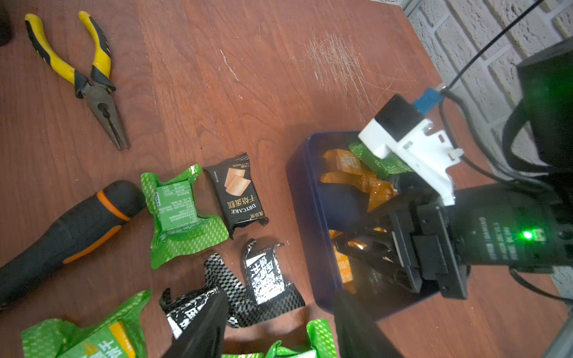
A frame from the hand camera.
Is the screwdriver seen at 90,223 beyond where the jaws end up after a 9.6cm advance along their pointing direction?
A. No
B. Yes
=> A
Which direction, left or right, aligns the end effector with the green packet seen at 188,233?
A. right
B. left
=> B
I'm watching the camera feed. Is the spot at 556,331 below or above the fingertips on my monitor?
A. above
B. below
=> B
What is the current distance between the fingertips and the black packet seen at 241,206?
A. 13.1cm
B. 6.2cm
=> A
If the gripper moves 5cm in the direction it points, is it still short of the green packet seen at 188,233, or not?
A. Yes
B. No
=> A
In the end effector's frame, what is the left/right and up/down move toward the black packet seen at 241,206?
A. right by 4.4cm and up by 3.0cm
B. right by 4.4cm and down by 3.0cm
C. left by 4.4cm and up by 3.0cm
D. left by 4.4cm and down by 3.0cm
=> D
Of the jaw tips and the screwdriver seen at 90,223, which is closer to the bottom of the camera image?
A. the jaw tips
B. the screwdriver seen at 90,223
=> A
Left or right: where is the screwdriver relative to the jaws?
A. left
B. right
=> A
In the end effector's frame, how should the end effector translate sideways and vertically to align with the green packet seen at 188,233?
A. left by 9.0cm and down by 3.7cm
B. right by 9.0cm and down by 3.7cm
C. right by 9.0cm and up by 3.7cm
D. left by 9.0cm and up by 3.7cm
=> A
